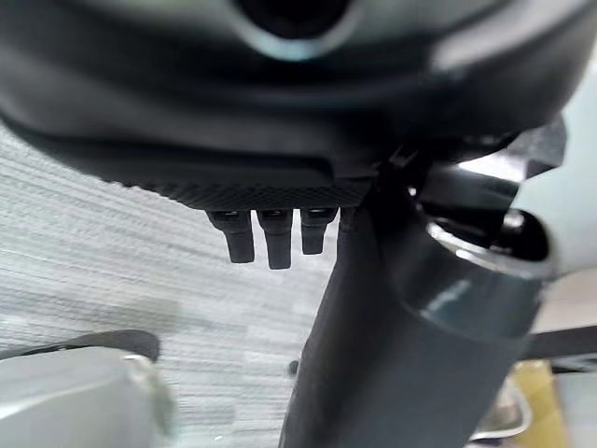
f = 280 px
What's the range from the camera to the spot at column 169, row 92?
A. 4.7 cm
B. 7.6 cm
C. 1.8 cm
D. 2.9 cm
A

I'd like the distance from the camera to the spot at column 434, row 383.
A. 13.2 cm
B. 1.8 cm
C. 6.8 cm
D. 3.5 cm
C

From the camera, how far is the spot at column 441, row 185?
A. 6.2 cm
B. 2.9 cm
A

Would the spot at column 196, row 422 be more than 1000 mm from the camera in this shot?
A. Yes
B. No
B

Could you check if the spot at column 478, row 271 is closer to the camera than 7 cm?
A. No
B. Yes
B

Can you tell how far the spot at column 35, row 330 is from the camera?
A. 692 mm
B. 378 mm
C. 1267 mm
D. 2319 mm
B

